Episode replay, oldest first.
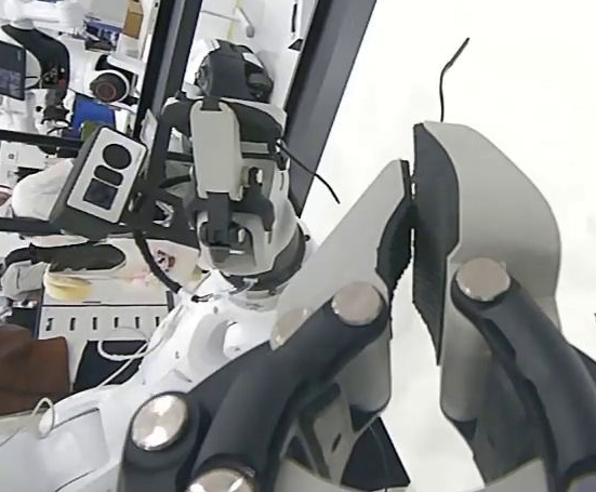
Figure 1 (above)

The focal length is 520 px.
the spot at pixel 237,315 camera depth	0.432 m.
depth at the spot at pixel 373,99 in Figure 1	0.535 m.
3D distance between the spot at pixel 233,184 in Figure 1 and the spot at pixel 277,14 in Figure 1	2.051 m.
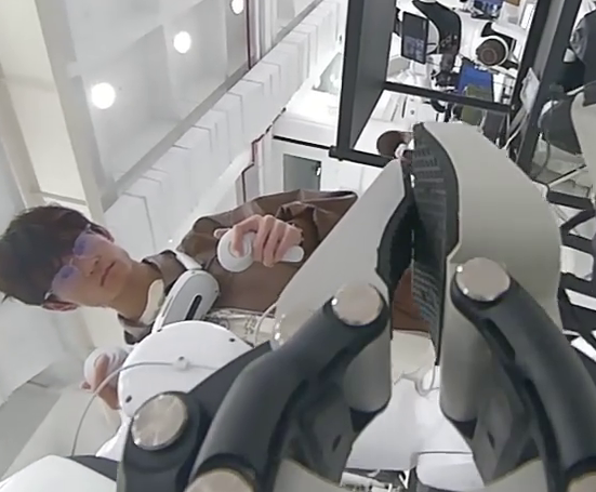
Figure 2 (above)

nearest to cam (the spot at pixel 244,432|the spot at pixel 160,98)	The spot at pixel 244,432.
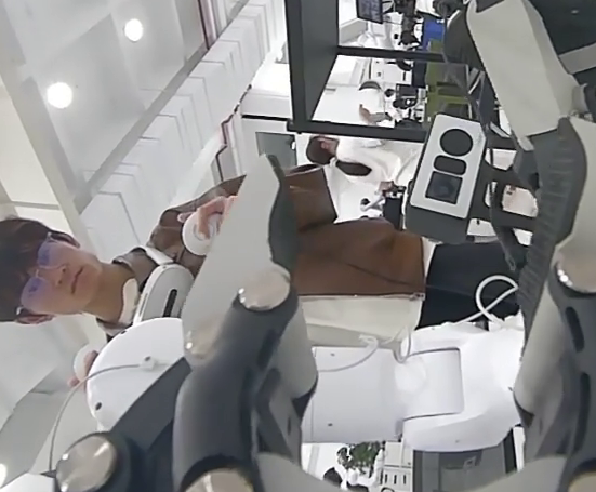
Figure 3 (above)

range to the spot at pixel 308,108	0.863 m.
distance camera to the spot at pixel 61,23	3.645 m.
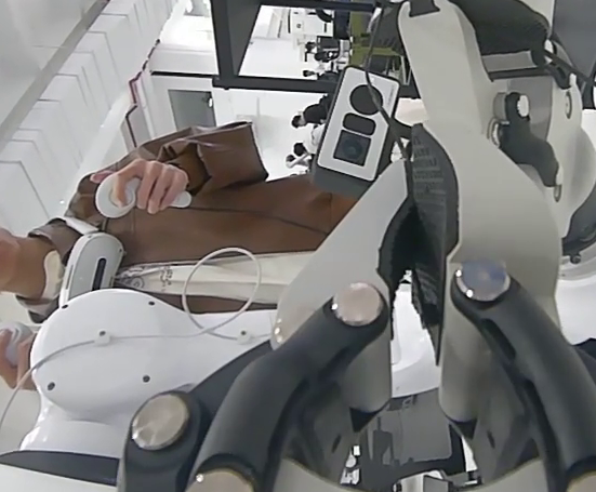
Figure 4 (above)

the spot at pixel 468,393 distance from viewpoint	0.091 m.
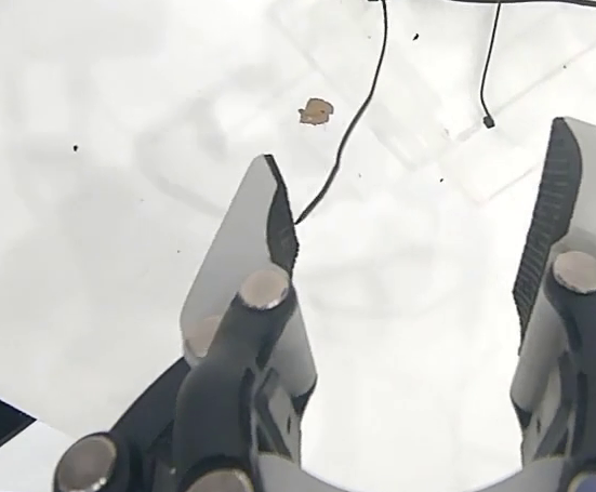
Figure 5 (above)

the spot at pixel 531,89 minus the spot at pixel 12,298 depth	-0.091 m.
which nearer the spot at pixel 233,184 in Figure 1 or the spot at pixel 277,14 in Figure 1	The spot at pixel 233,184 in Figure 1.
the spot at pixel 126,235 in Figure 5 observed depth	0.262 m.
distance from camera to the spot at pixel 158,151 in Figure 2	4.384 m.
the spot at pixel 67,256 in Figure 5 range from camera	0.272 m.
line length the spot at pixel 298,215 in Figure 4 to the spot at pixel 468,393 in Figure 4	0.827 m.
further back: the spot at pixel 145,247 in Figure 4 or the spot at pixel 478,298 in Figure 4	The spot at pixel 145,247 in Figure 4.
